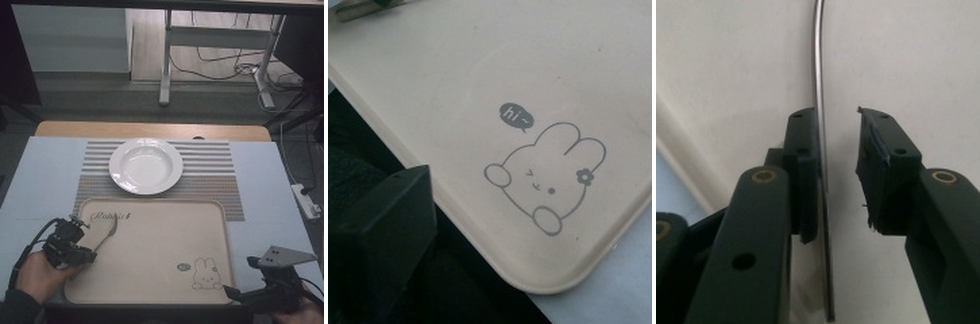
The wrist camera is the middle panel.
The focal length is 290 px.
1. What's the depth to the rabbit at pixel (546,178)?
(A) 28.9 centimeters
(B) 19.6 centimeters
(B)
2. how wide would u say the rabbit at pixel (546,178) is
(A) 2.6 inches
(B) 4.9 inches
(A)
